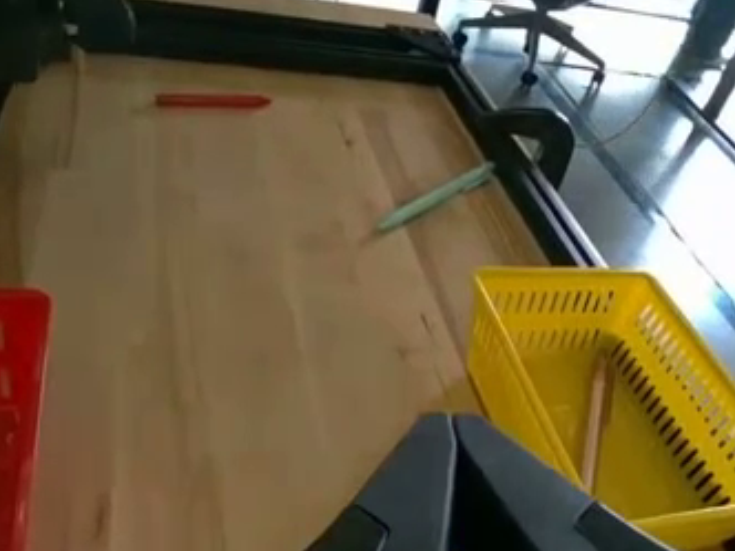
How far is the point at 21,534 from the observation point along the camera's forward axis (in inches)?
9.05

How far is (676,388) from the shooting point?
1.181 ft

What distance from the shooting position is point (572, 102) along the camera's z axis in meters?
2.98

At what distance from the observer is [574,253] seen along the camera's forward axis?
0.47 meters

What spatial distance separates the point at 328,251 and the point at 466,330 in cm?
9.9

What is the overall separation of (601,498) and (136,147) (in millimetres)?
366

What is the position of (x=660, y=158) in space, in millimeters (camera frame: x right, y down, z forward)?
(1138, -453, 2771)

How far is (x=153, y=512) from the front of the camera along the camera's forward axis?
11.28 inches

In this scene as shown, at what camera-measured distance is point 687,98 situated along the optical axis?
326.5 cm

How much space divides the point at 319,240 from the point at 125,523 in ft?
0.72

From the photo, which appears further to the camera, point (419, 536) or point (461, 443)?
point (461, 443)

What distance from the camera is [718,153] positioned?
2906mm

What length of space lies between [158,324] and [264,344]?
0.180 ft

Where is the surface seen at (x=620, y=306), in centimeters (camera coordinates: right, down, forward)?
(14.2, 1.8, 39.8)

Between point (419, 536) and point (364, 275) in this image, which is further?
point (364, 275)

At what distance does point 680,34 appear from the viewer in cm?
359.9

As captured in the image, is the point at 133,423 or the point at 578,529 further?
the point at 133,423

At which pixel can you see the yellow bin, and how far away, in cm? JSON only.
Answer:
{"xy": [640, 399], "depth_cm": 38.0}
